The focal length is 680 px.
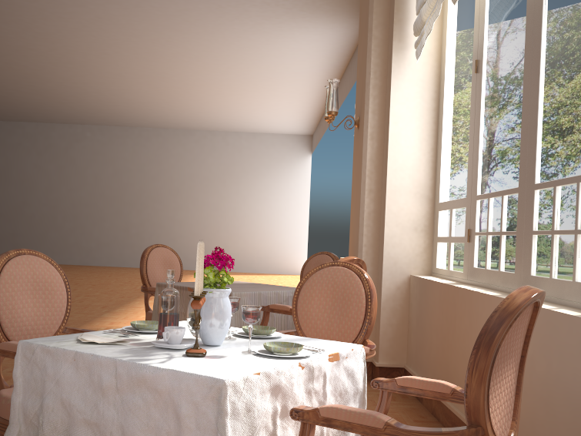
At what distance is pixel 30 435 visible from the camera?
1954 millimetres

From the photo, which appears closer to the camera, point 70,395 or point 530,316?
point 530,316

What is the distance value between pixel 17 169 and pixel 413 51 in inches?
657

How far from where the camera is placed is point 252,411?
1.69 m

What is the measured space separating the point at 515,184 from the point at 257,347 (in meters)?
1.86

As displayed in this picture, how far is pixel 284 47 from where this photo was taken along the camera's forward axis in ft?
35.3

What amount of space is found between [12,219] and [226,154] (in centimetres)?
637

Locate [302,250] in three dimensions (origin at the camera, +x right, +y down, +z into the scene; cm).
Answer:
(32, 94, 1947)

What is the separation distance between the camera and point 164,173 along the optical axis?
63.6 ft

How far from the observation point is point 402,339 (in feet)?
16.0

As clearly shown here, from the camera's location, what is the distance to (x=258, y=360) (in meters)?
1.88

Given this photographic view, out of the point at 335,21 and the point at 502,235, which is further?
the point at 335,21

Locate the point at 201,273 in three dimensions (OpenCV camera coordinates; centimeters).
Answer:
(-25, 16, 190)

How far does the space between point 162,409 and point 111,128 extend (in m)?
18.5

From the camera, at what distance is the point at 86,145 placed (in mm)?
19304

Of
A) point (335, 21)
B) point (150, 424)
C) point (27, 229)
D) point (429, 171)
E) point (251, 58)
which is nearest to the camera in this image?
point (150, 424)

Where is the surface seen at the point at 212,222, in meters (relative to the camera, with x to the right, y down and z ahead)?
(-2.24, 0.12, 19.39)

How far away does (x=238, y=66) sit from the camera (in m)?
12.1

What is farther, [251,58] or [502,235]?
[251,58]

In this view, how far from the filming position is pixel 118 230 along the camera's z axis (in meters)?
19.3

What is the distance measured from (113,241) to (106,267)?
0.97 m

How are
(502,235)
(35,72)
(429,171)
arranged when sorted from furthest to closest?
(35,72), (429,171), (502,235)

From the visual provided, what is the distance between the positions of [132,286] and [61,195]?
310 inches
